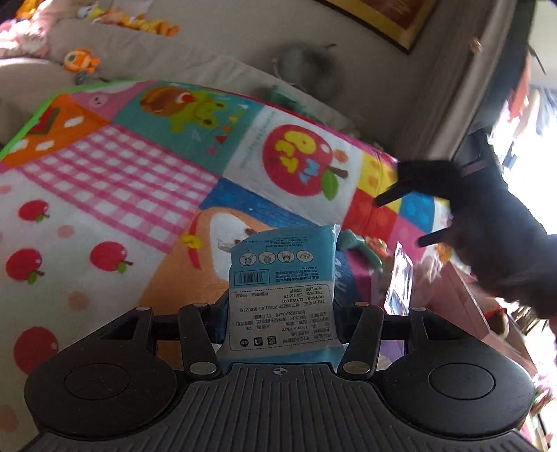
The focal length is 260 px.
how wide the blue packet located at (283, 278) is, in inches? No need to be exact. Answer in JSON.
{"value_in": 2}
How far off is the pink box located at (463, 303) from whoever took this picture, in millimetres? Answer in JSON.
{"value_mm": 281}
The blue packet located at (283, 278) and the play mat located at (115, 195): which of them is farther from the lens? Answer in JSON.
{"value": "play mat"}
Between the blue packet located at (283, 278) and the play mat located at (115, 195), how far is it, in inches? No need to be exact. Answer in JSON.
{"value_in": 7}
